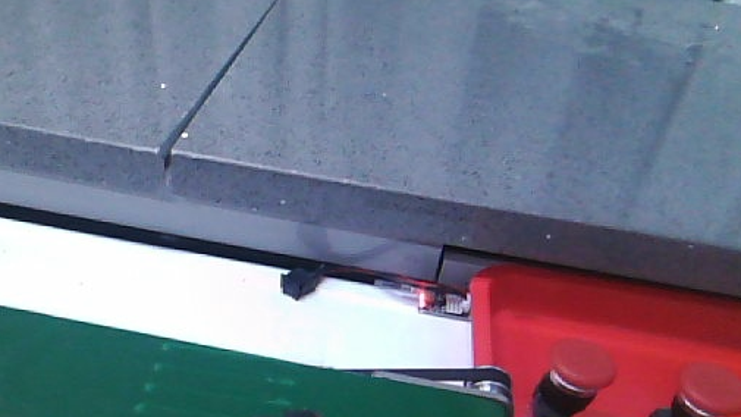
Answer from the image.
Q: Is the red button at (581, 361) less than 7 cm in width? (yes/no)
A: yes
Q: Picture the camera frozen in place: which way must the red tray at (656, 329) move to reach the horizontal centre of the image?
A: left
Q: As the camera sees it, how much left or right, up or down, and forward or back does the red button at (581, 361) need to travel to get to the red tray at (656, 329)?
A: 11.0 cm right, 1.0 cm up and 12.9 cm forward
